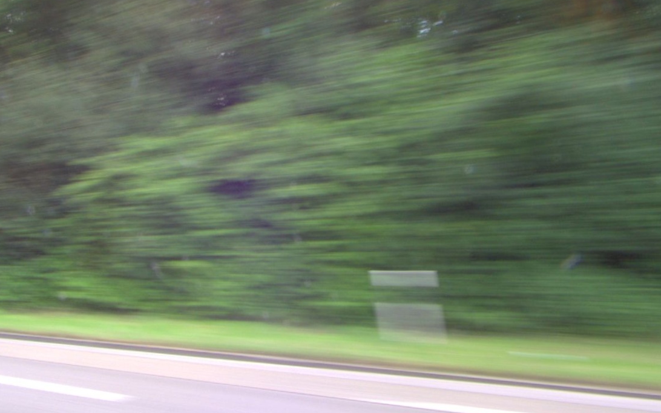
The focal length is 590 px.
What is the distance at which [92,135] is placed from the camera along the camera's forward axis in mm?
15075

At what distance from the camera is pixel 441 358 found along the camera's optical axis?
8182 millimetres

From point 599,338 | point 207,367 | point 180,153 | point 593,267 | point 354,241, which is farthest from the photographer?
point 180,153

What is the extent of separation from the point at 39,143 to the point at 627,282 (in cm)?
1422

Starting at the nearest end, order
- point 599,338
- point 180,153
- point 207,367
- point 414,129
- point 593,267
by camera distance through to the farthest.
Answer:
1. point 207,367
2. point 599,338
3. point 593,267
4. point 414,129
5. point 180,153

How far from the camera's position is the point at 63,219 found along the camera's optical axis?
15.4 m

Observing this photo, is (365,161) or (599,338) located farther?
(365,161)

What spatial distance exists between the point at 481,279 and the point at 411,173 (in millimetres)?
2363

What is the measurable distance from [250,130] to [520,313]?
8542 millimetres

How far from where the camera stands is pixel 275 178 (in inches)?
486

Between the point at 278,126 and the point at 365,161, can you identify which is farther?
the point at 278,126

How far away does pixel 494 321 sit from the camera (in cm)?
1037

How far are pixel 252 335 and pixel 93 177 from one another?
604 cm

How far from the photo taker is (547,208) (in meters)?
10.2

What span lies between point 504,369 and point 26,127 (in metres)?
13.2

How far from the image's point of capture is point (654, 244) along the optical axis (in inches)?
383

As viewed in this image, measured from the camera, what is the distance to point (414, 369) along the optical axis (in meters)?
8.08

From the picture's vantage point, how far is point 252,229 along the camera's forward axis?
12.9 meters

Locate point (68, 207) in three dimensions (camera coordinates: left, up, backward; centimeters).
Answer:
(708, 3, -1530)

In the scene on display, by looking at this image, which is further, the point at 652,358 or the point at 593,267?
the point at 593,267

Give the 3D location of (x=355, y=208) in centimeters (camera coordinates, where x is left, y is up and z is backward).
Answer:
(-43, -4, -1140)

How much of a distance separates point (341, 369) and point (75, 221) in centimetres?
960

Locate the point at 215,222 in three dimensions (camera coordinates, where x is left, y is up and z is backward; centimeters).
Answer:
(260, -33, -1320)
